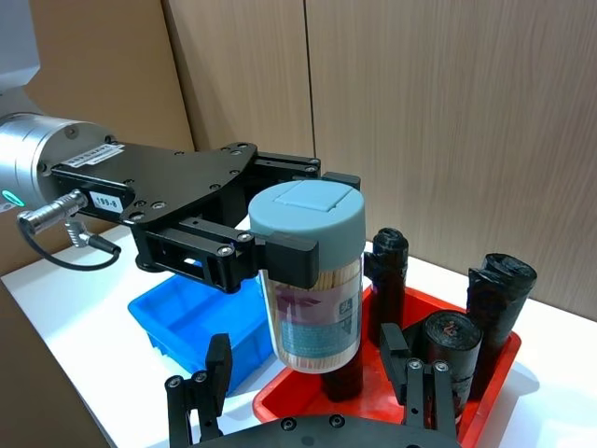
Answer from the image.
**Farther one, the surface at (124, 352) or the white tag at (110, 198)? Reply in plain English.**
the surface at (124, 352)

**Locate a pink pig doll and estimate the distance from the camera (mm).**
I can't answer that: there isn't a pink pig doll in the photo.

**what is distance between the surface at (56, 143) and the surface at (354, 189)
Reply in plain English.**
My estimate is 156 mm.

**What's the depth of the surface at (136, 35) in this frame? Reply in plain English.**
777 mm.

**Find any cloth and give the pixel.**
I can't tell, because I don't see any cloth.

